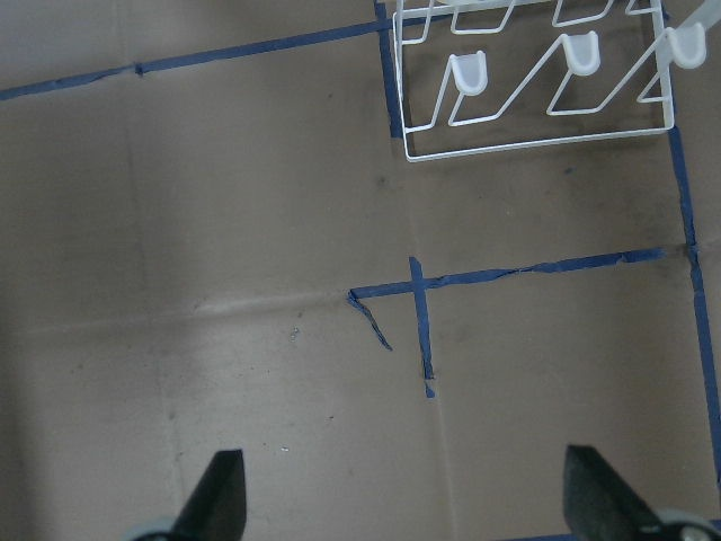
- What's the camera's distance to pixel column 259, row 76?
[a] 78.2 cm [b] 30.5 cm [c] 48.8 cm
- c
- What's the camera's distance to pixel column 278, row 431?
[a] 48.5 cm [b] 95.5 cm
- a
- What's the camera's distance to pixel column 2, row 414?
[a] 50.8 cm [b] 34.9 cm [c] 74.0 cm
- a
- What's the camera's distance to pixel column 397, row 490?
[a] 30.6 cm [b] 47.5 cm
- b
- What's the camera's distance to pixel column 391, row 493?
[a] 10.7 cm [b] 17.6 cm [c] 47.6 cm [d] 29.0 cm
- c
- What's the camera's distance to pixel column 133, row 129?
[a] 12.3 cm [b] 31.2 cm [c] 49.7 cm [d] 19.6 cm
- c
